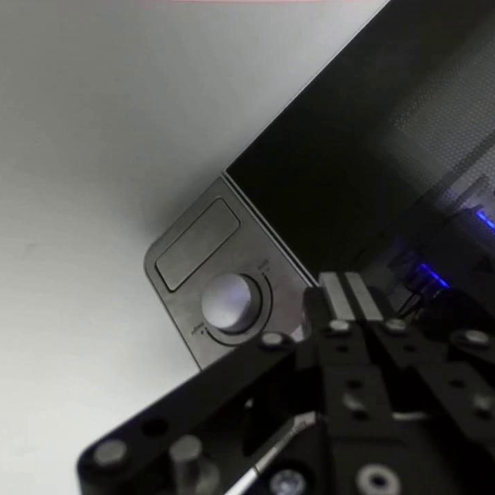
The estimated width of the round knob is 3 centimetres.
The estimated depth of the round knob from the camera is 24 centimetres.
